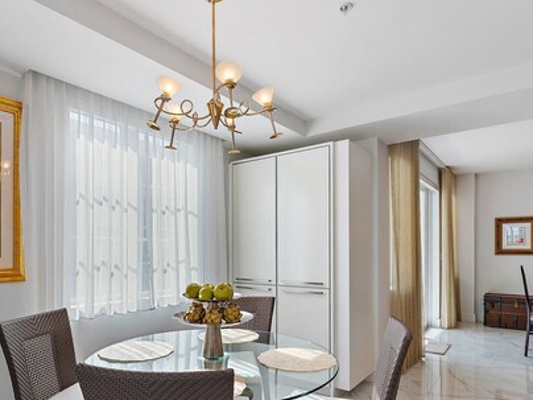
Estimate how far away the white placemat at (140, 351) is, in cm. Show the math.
Opposite edges: (97, 354), (173, 348)
Physical size: about 40.0 cm
Size in the image = sqrt((173 - 97)^2 + (354 - 348)^2) = 76 px
Focal length: about 390 px
Distance = focal length * physical size / size in the image = 390 * 40.0 / 76 = 205.3 cm
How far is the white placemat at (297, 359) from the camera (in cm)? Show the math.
Opposite edges: (257, 359), (336, 359)
Physical size: about 38.7 cm
Size in the image = 336 - 257 = 79 px
Distance = focal length * physical size / size in the image = 390 * 38.7 / 79 = 191.1 cm
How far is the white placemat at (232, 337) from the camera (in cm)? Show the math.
Opposite edges: (198, 336), (259, 336)
Physical size: about 37.0 cm
Size in the image = 259 - 198 = 61 px
Distance = focal length * physical size / size in the image = 390 * 37.0 / 61 = 236.6 cm
